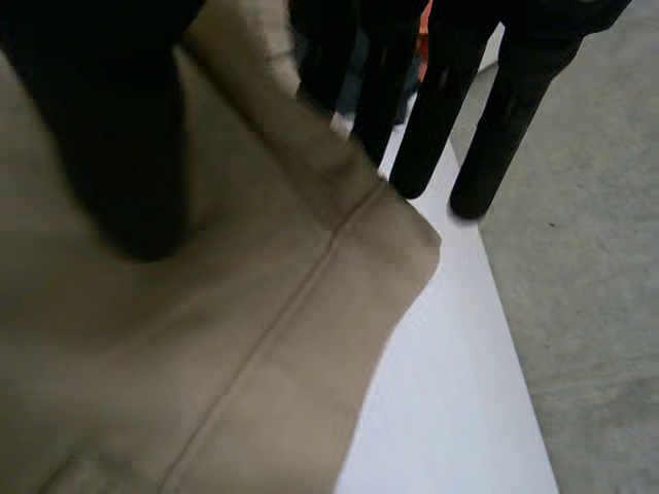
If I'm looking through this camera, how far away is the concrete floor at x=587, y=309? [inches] 19.9 in
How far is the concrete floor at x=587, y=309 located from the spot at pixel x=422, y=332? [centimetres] 28.4 cm
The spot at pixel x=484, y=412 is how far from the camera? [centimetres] 38.9 cm
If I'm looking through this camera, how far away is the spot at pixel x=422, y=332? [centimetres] 35.8 cm
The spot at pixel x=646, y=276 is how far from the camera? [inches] 18.7 in
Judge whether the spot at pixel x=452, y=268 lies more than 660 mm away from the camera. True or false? False
